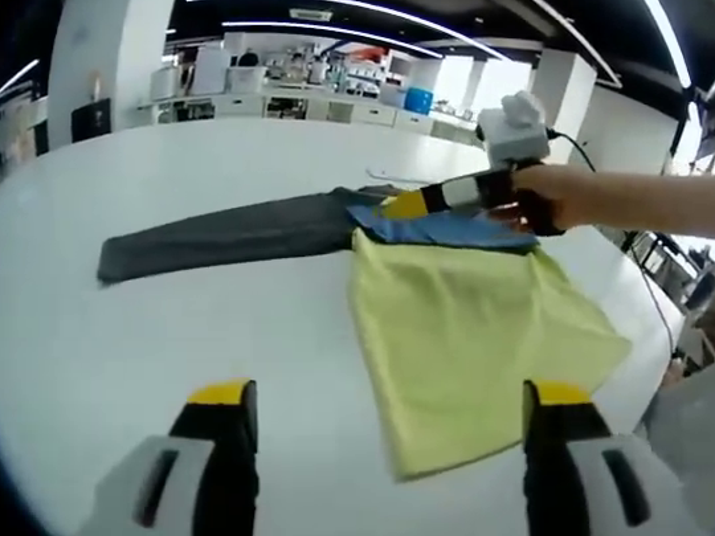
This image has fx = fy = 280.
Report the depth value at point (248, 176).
~45.0 centimeters.
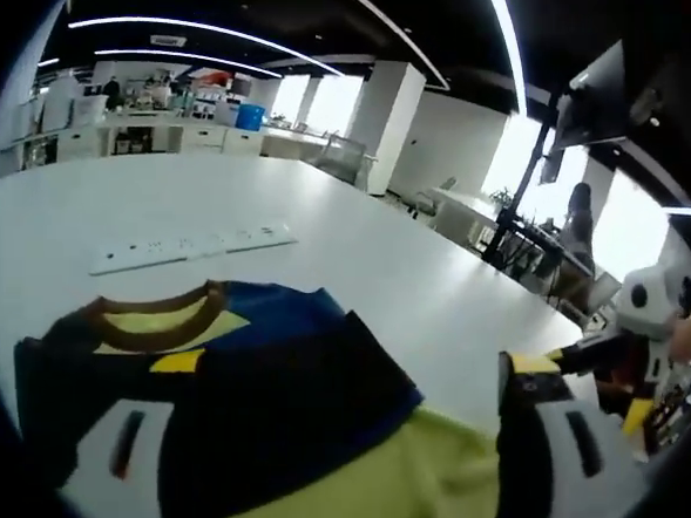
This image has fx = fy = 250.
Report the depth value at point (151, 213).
~28.8 centimeters.
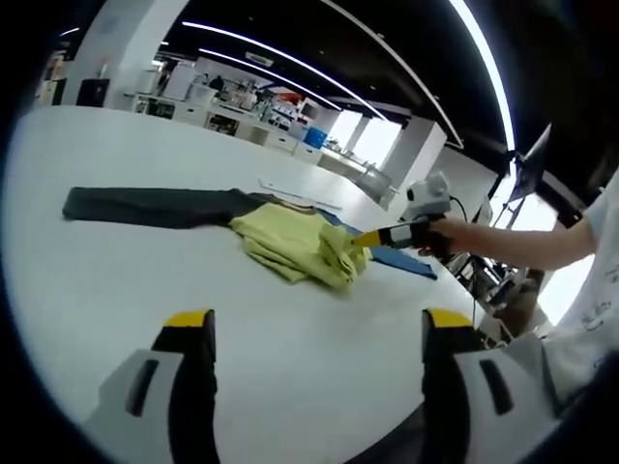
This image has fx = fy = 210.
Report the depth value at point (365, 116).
~568.7 centimeters.
